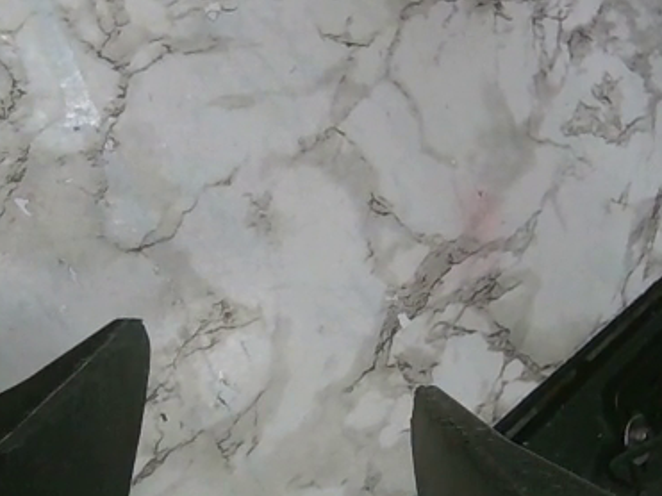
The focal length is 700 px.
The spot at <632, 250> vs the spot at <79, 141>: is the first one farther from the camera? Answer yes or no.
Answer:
yes
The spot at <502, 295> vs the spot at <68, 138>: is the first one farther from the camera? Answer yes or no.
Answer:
yes
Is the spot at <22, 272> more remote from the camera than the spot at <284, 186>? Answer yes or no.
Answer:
no
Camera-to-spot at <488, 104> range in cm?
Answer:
approximately 36 cm
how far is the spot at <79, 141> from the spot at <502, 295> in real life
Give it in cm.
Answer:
approximately 22 cm
